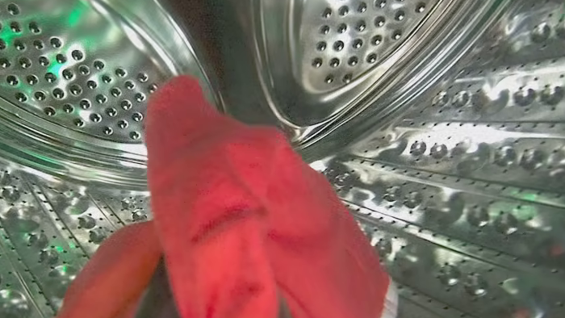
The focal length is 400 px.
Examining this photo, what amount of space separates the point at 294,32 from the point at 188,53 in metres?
0.097

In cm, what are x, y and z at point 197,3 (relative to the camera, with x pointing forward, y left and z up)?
(33.1, 7.1, 12.9)

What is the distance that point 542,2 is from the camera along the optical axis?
347 millimetres

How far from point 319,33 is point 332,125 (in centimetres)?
9.6

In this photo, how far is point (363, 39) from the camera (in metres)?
0.396

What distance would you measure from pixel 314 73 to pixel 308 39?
0.035 metres

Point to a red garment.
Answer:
[232, 217]

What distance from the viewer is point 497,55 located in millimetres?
371

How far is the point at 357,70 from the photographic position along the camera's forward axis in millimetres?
410

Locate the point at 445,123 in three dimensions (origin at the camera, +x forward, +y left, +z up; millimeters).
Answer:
(381, -143, 30)

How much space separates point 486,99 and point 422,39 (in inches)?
3.22

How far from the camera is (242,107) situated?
0.399 metres

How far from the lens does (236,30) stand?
0.353m

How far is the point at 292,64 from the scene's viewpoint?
1.278ft

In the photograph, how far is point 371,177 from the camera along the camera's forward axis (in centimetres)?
37.7
